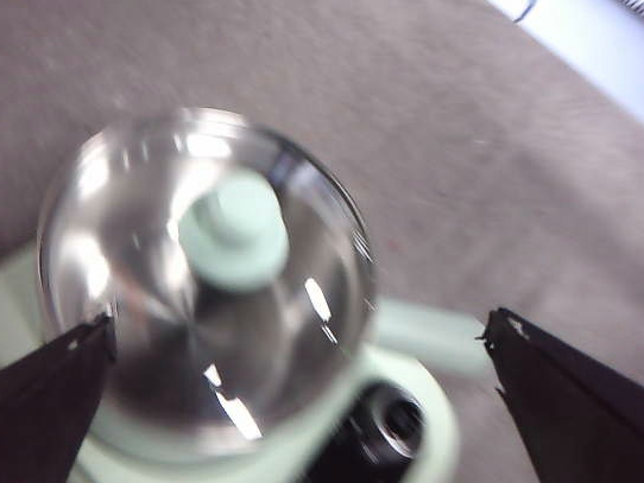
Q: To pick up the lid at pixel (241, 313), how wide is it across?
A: About 154 millimetres.
